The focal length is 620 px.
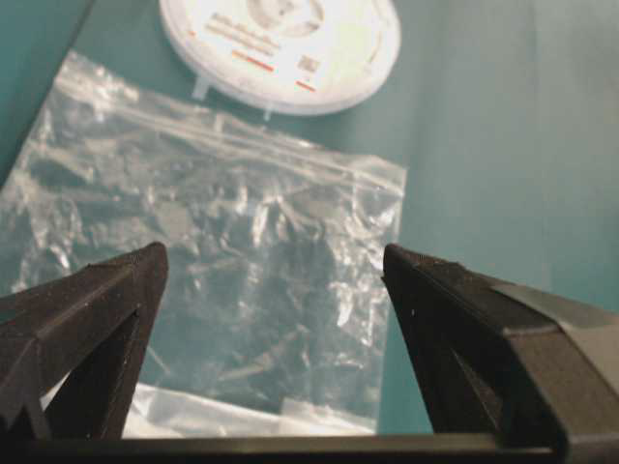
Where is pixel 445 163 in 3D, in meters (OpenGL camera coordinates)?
(0.101, 0.044, -0.424)

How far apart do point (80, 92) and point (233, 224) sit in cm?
12.6

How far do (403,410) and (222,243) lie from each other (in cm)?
13.7

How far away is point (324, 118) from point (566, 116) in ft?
0.661

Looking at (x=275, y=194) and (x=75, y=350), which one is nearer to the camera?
(x=75, y=350)

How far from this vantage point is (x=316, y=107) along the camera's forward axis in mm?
411

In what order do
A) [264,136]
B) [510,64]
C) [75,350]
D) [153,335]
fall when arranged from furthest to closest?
[510,64] > [264,136] > [153,335] > [75,350]

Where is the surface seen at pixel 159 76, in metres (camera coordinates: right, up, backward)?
(-0.090, 0.097, -0.396)

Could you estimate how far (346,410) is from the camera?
32.6cm

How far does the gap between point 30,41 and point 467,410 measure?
368mm

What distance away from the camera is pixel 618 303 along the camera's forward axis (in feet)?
1.338

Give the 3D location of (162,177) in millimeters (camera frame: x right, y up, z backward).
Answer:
(-81, 30, -363)

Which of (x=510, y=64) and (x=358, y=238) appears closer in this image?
(x=358, y=238)

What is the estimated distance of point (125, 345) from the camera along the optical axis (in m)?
0.133

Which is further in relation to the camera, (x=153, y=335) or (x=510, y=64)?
(x=510, y=64)

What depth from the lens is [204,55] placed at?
404 mm

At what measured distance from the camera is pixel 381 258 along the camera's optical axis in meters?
0.375

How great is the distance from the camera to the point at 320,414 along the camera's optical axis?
12.58 inches

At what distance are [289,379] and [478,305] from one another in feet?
0.778

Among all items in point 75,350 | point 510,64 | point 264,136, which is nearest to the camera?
point 75,350

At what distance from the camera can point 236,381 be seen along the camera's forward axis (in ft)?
1.047

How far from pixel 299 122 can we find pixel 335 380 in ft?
0.562

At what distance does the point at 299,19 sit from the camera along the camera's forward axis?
442 millimetres
